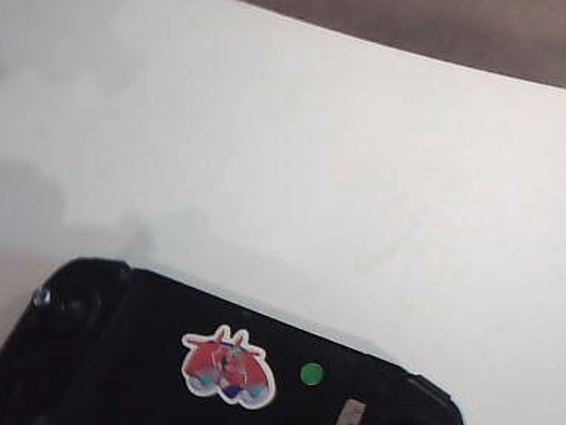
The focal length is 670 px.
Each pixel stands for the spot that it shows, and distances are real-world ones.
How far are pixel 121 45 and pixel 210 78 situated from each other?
6.5 centimetres

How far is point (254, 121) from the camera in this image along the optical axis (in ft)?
1.28

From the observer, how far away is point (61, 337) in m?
0.32

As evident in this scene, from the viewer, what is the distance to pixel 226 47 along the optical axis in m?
0.42

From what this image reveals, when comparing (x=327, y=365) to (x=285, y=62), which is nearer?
(x=327, y=365)

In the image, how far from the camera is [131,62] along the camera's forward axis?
427 mm

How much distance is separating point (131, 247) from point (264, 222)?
2.87 inches

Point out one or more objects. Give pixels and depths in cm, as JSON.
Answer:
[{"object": "remote control", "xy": [214, 402], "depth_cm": 29.8}]

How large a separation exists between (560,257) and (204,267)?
0.18 m

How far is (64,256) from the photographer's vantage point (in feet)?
1.25

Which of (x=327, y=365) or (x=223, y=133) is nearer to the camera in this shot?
(x=327, y=365)

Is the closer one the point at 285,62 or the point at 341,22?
the point at 285,62

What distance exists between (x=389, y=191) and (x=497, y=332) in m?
0.09

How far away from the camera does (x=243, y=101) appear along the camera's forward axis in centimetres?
39.8

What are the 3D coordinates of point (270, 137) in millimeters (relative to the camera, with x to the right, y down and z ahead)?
(-7, -42, 384)

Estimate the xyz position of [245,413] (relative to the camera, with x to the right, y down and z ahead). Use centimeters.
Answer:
(-1.6, 8.8, 29.3)

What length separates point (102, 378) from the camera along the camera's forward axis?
0.31 metres

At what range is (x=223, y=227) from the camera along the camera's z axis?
0.37m
